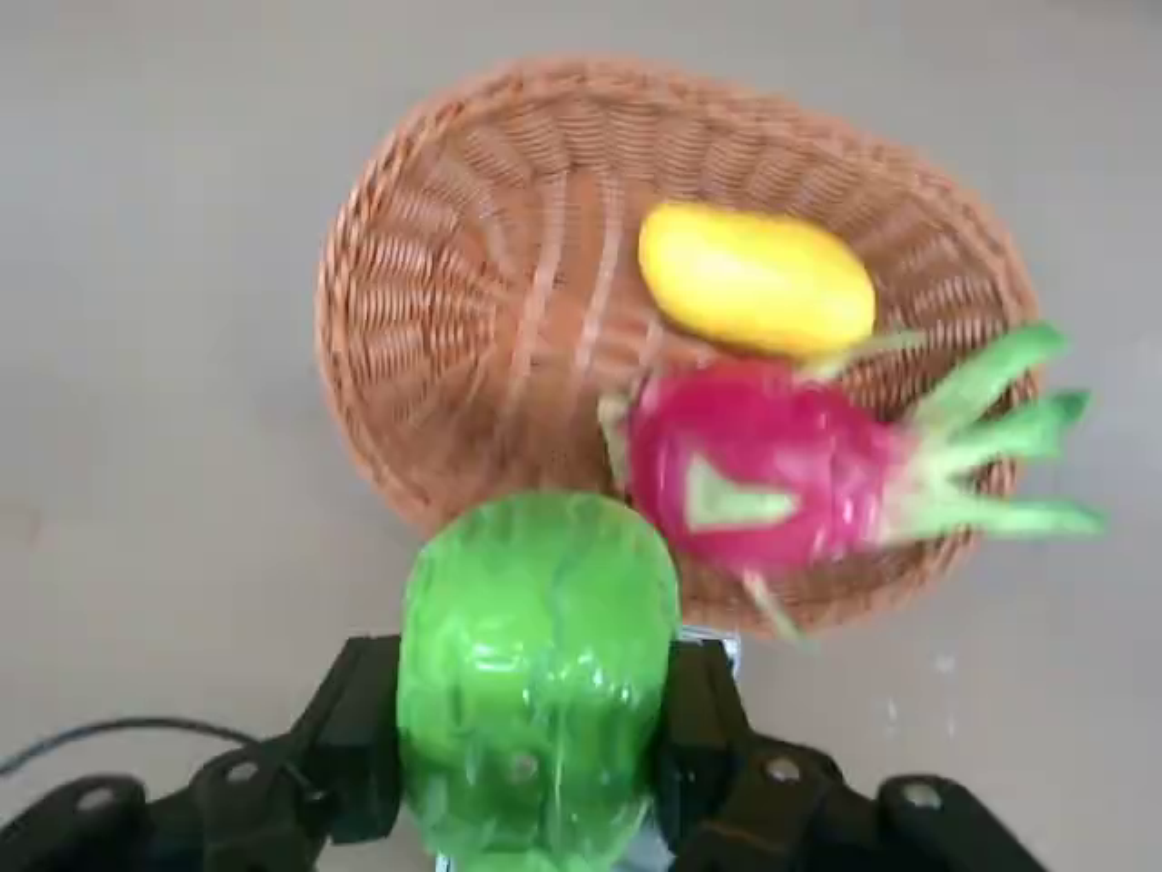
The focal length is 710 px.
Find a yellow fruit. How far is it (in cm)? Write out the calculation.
Position in the image: (765, 282)
Edge pixels: (641, 265), (874, 298)
Span in the image = sqrt((874 - 641)**2 + (298 - 265)**2) = 235 px
True span ~ 11.1 cm
Depth = focal length * true span / span in the image = 710 * 11.1 / 235 = 33.5 cm
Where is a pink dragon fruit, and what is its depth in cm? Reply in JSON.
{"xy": [748, 458], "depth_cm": 28.2}
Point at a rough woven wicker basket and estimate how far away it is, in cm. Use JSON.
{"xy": [482, 300], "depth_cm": 38.1}
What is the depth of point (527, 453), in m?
0.39
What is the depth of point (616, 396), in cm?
35.3
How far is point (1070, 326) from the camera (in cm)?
39.7
